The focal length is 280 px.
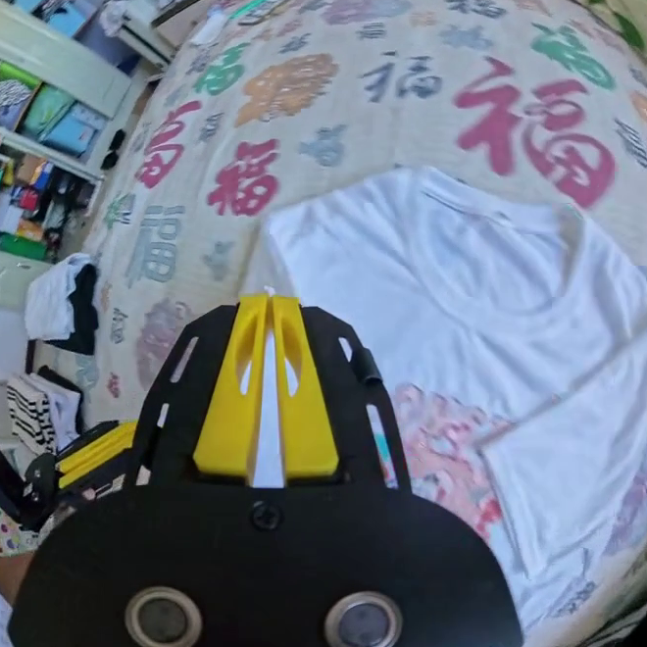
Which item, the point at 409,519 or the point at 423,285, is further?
the point at 423,285

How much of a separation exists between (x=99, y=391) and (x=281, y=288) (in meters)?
0.446

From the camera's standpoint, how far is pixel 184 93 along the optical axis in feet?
1.391

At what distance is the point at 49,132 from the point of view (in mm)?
933

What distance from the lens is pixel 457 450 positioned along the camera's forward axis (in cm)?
21.7

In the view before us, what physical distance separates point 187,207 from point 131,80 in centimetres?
222.5

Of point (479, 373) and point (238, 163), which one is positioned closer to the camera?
point (479, 373)

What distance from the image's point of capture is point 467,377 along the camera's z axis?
0.220 m

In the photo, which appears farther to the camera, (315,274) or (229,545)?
(315,274)

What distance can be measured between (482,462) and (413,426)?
7.3 cm

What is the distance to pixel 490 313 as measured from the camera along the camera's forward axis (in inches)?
8.61

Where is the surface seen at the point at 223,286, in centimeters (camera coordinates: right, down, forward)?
(-12.2, -4.5, 32.2)

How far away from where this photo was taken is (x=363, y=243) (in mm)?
264

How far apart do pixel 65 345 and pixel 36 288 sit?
0.576ft

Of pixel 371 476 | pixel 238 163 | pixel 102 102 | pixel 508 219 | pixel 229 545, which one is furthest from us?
pixel 102 102

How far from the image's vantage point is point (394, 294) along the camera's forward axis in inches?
9.78

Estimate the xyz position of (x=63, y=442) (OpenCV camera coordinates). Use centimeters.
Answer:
(-52.2, 26.6, 37.3)

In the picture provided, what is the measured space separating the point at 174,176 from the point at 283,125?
0.219m

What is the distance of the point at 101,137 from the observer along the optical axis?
4.156ft

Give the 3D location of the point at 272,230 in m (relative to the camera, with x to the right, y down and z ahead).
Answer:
(-0.058, -0.108, 0.304)

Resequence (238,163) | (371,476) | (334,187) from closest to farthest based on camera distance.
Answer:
1. (371,476)
2. (334,187)
3. (238,163)

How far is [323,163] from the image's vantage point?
0.289 metres

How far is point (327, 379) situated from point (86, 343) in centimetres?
58.7
